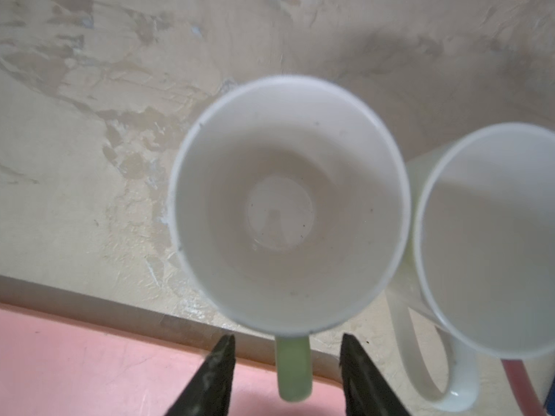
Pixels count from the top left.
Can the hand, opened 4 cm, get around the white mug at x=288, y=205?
no
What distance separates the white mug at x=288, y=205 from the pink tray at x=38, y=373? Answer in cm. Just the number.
20.2
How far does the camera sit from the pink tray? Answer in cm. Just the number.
16.6
